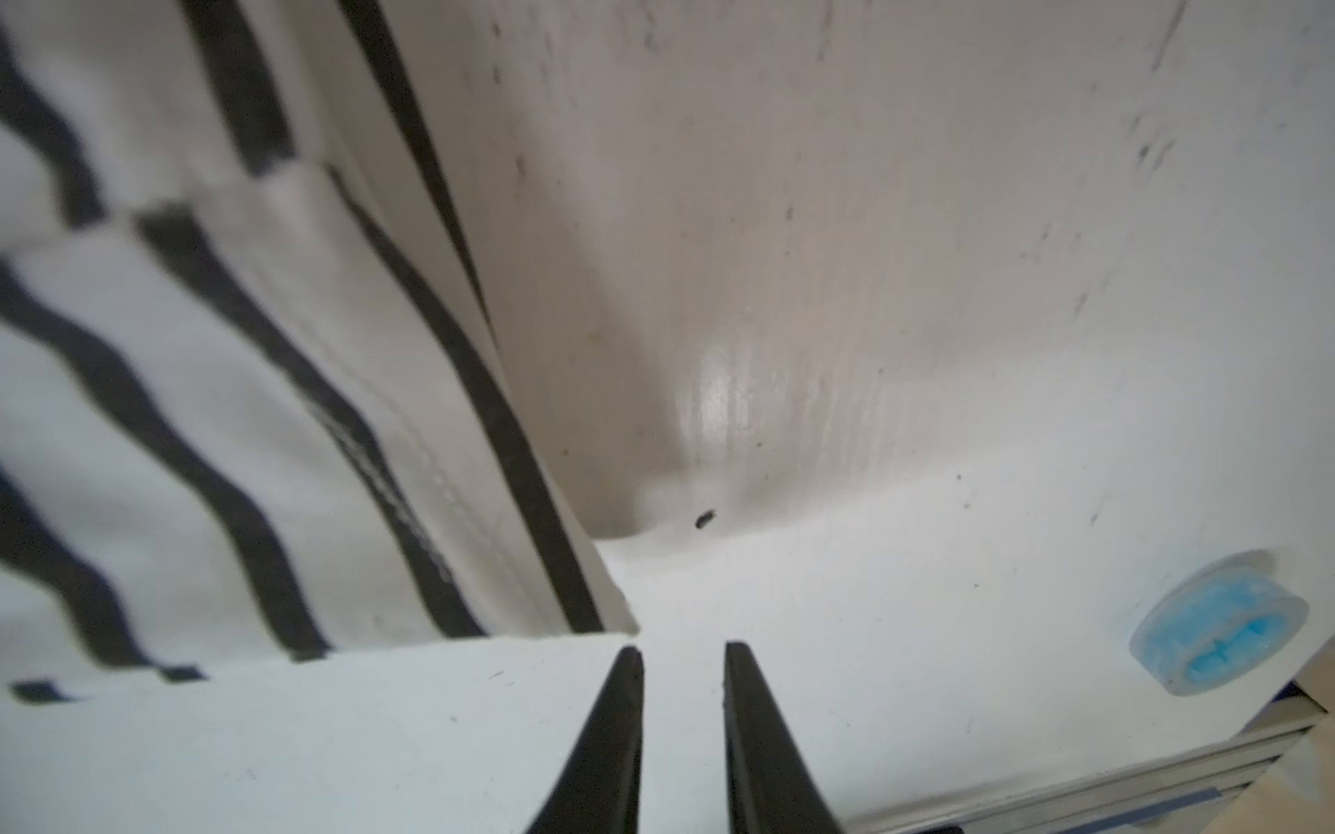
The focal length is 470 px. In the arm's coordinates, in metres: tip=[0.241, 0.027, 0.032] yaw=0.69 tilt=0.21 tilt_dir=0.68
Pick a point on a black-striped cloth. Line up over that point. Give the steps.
Black-striped cloth: pixel (183, 491)
Where the gripper would land: (654, 574)
Error right in the picture: about -0.075 m
Error up in the picture: about 0.046 m
Picture right, in the arm's axes = (cos(yaw), sin(yaw)) = (cos(0.69), sin(0.69)) = (0.771, 0.637)
Picture up, in the arm's axes = (-sin(yaw), cos(yaw)) = (-0.637, 0.771)
Move = error right * picture right + error up * picture up = -0.075 * (0.771, 0.637) + 0.046 * (-0.637, 0.771) = (-0.087, -0.012) m
Target = tip + move = (0.241, 0.027) + (-0.087, -0.012) = (0.154, 0.015) m
Length of the move = sqrt((-0.087)^2 + (-0.012)^2) = 0.088 m
Already lined up (within 0.02 m)? 0.088 >= 0.02, so no
